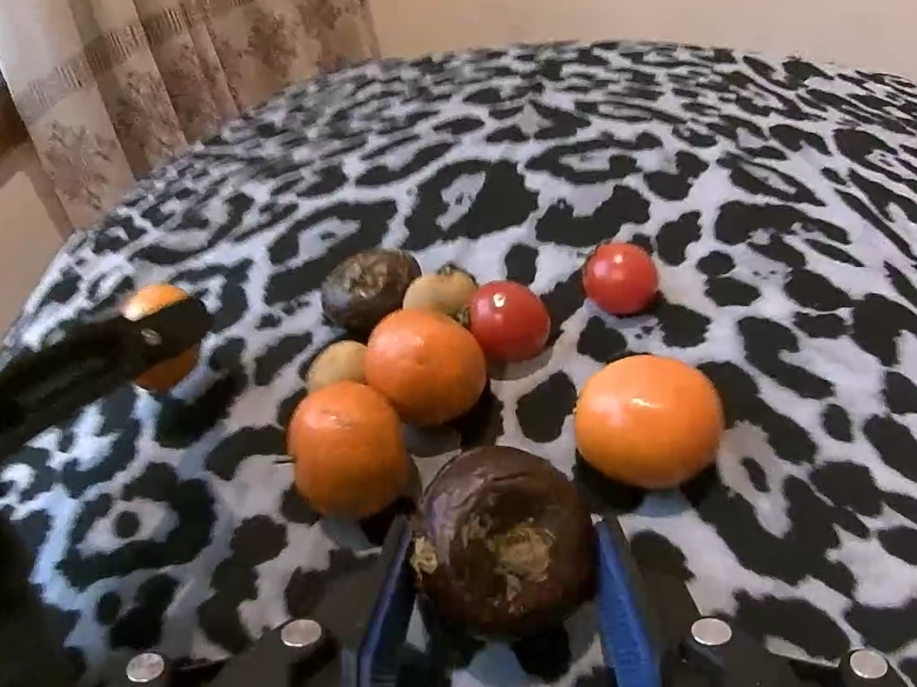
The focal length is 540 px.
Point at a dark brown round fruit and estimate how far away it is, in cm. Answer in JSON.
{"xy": [505, 533], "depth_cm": 10.5}
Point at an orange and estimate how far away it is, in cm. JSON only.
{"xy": [649, 419], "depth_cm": 13.3}
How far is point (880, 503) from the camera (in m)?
0.129
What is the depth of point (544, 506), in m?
0.108
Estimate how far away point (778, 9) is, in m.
0.745
